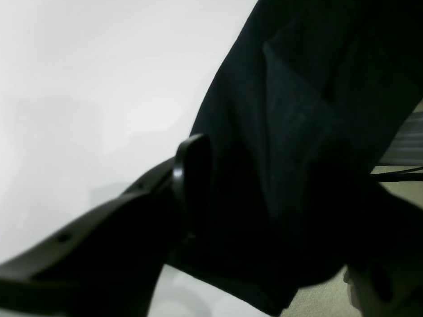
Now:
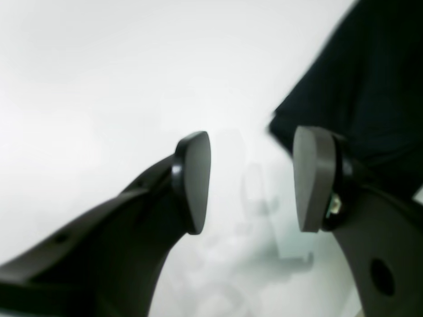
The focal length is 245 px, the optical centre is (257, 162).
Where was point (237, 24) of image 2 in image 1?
out of view
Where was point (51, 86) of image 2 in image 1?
out of view
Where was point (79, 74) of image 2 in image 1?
out of view
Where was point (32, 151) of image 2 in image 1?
out of view
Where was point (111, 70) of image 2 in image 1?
out of view
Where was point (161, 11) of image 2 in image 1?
out of view
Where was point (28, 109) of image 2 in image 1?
out of view
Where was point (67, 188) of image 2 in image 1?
out of view
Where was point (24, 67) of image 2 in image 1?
out of view
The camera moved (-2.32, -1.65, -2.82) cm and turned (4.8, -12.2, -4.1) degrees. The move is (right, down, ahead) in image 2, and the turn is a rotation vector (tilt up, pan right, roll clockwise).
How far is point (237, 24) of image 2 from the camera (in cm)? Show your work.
In image 1: out of view, so can't triangulate
Estimated depth ≈ 24.4 cm
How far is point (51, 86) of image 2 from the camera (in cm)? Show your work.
In image 1: out of view, so can't triangulate
Estimated depth ≈ 21.2 cm
